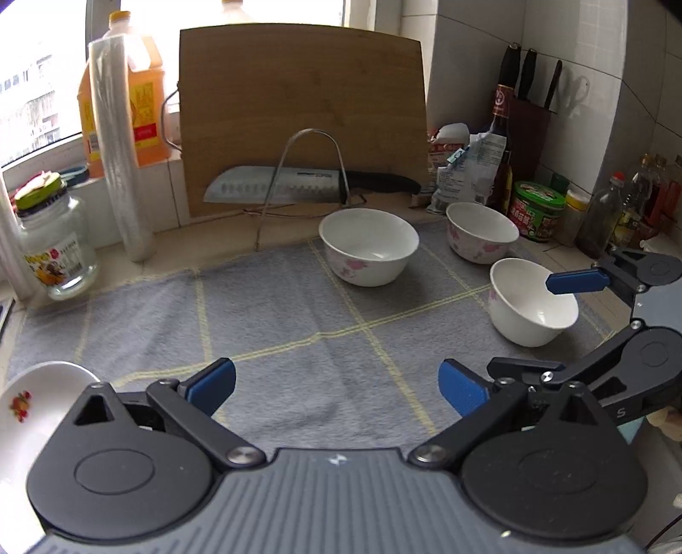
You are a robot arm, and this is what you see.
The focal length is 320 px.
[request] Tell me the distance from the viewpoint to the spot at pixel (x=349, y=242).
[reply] It's 39.2 centimeters away.
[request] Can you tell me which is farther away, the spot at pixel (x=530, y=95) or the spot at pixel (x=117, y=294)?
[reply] The spot at pixel (x=530, y=95).
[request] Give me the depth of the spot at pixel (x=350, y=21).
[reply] Roughly 47.2 centimeters from the viewpoint.
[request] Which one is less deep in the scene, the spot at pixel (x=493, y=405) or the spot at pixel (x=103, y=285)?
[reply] The spot at pixel (x=493, y=405), it seems.
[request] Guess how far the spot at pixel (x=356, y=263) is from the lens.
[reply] Maybe 31.6 centimeters.
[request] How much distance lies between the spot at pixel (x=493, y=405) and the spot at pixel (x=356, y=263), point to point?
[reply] Estimated: 24.2 centimeters.
